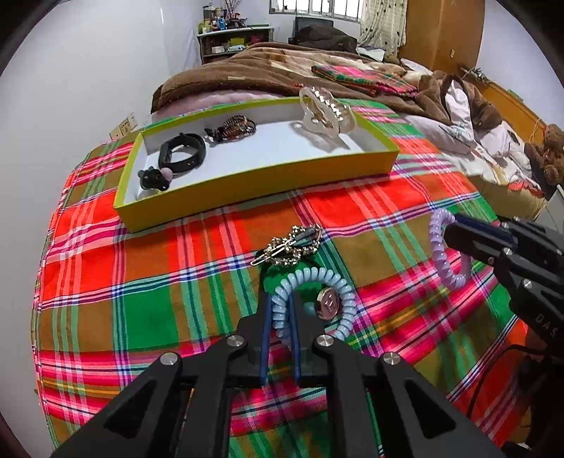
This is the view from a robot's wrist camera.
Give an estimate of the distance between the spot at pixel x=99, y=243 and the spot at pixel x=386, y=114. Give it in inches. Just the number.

18.8

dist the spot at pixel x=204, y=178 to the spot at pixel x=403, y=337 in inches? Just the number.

8.6

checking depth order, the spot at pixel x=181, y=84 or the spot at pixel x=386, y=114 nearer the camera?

spot at pixel x=386, y=114

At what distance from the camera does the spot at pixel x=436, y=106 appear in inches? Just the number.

19.9

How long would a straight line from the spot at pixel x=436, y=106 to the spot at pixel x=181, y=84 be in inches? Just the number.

32.2

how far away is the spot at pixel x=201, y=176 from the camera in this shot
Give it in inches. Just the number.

7.9

